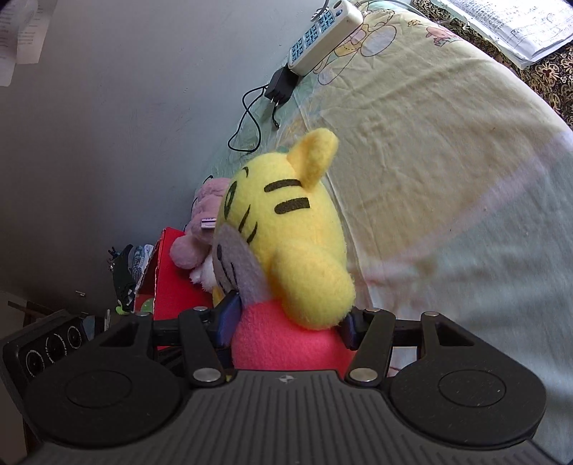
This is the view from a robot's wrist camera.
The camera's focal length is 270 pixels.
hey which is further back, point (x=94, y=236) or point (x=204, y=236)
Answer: Point (x=94, y=236)
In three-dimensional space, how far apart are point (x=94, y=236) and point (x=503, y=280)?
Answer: 1.382 m
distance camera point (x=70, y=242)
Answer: 1.034 m
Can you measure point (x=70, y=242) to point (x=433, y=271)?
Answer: 1.504 m
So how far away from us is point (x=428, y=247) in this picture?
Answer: 0.175 m
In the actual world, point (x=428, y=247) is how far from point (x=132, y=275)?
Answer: 1.020 m
